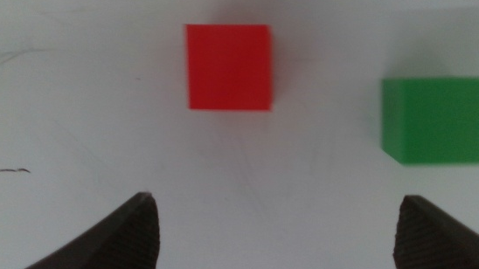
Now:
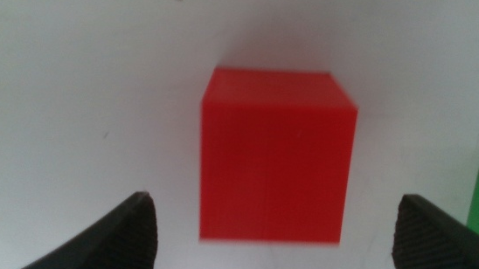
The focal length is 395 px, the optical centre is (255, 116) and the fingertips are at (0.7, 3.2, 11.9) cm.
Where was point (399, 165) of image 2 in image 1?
[325, 94]
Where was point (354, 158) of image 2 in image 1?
[295, 90]
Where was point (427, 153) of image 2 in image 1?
[343, 85]
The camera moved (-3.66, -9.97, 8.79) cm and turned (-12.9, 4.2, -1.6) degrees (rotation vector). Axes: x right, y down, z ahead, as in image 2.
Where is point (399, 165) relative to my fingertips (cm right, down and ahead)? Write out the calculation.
Same point in image 1: (325, 94)
Lens distortion: small
Corrected for the turn = (325, 94) rotated by (12.9, -4.2, 1.6) degrees = (299, 4)
Disparity in y = 4 - 165 = -161 px
Pixels from centre = 4 - 116 = -112 px
Depth = (focal length × move down - pixels from centre × move ahead) / disparity = (395 × (-9.97) - (-112) × 8.79) / (-161) = (-3938.15 - (-984.48)) / (-161) = -2953.67 / (-161) = 18.3 cm
Right of the camera = (x - centre x) × depth / focal length = (399 - 255) × 18.3 / 395 = 6.7 cm
Down from the camera = (y - centre y) × depth / focal length = (165 - 116) × 18.3 / 395 = 2.3 cm
From the fingertips = (right, down, depth) - fingertips = (6.7, 2.3, 18.3) - (0.7, 3.2, 11.9) = (6.0, -0.9, 6.4) cm
Between the fingers? no
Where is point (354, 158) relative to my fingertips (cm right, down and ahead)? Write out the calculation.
Same point in image 1: (295, 90)
Lens distortion: small
Corrected for the turn = (295, 90) rotated by (12.9, -4.2, 1.6) degrees = (269, -1)
Disparity in y = -1 - 158 = -159 px
Pixels from centre = -1 - 116 = -117 px
Depth = (focal length × move down - pixels from centre × move ahead) / disparity = (395 × (-9.97) - (-117) × 8.79) / (-159) = (-3938.15 - (-1028.43)) / (-159) = -2909.72 / (-159) = 18.3 cm
Right of the camera = (x - centre x) × depth / focal length = (354 - 255) × 18.3 / 395 = 4.6 cm
Down from the camera = (y - centre y) × depth / focal length = (158 - 116) × 18.3 / 395 = 1.9 cm
From the fingertips = (right, down, depth) - fingertips = (4.6, 1.9, 18.3) - (0.7, 3.2, 11.9) = (3.9, -1.3, 6.4) cm
Between the fingers? no
